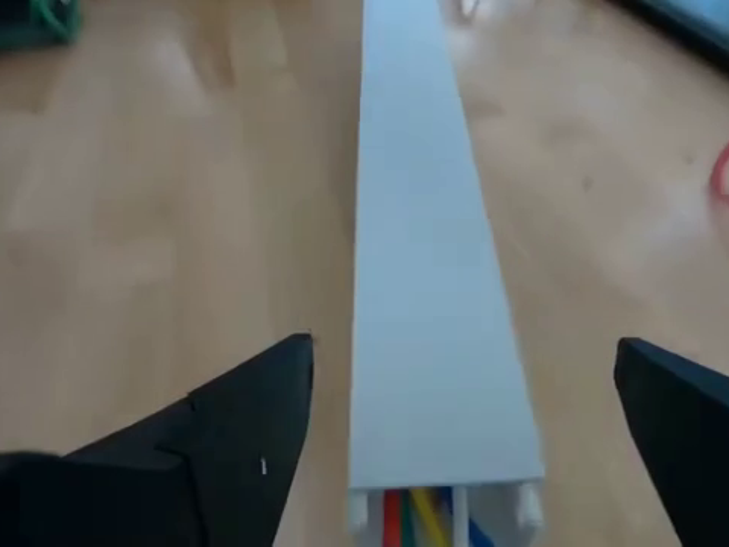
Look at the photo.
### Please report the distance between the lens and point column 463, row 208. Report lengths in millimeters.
Its depth is about 162 mm.

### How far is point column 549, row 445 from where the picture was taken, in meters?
Close to 0.162 m.

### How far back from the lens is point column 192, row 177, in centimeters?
That's 28.6 cm.

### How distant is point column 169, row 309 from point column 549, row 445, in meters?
It comes to 0.160 m.

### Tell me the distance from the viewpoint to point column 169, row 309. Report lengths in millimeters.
It's roughly 219 mm from the lens.

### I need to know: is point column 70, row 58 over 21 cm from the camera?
Yes.

